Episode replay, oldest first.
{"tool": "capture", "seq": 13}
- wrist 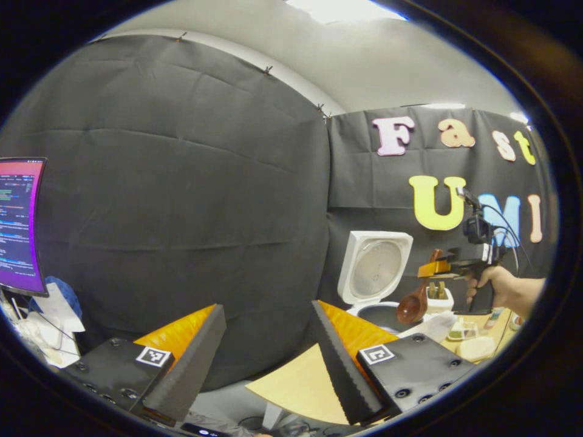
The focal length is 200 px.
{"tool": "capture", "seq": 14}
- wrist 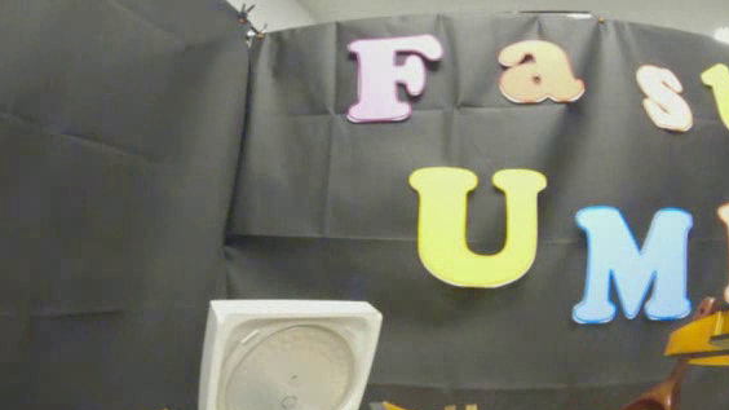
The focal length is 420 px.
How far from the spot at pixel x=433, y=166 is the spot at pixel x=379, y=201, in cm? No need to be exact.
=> 19 centimeters
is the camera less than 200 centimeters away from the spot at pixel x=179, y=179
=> yes
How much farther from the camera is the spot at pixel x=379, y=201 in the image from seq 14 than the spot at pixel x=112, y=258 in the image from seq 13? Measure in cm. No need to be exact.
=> 78 centimeters
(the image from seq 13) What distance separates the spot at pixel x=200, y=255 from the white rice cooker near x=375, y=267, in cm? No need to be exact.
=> 61 centimeters
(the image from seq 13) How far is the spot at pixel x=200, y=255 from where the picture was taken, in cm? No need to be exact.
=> 63 centimeters
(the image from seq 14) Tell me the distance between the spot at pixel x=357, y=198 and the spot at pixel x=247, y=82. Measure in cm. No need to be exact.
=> 71 centimeters
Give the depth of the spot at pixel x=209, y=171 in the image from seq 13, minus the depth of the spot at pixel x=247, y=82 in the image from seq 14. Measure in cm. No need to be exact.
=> -81 centimeters
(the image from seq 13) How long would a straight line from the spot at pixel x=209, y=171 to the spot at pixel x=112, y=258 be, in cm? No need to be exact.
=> 48 centimeters
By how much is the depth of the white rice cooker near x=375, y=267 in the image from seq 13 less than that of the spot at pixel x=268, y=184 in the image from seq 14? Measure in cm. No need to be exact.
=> 68 centimeters
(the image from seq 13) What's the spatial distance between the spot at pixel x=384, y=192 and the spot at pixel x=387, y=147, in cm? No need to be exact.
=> 37 centimeters
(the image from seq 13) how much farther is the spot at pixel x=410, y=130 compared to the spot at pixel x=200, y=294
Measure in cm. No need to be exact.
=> 40 centimeters
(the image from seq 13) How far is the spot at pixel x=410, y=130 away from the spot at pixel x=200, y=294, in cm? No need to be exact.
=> 161 centimeters
